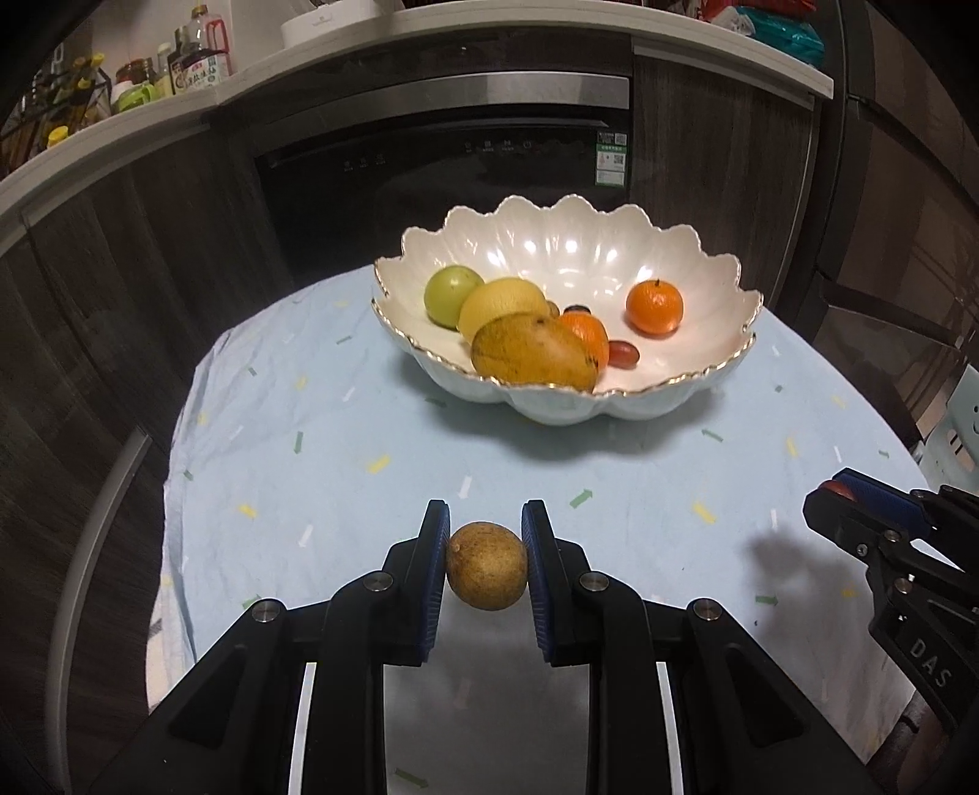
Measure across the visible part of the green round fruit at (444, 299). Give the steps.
True size ≈ 4.7 cm
Edges: (432, 319), (465, 266)
Size in pixels = √((465 − 432)² + (319 − 266)²) = 62 px
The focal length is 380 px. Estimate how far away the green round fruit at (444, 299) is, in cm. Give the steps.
Depth = focal length × true size ÷ size in pixels = 380 × 4.7 ÷ 62 = 28.8 cm
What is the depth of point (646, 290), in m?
0.258
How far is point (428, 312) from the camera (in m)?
0.277
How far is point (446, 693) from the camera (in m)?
0.134
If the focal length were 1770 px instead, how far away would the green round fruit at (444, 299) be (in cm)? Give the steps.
Depth = focal length × true size ÷ size in pixels = 1770 × 4.7 ÷ 62 = 134.2 cm
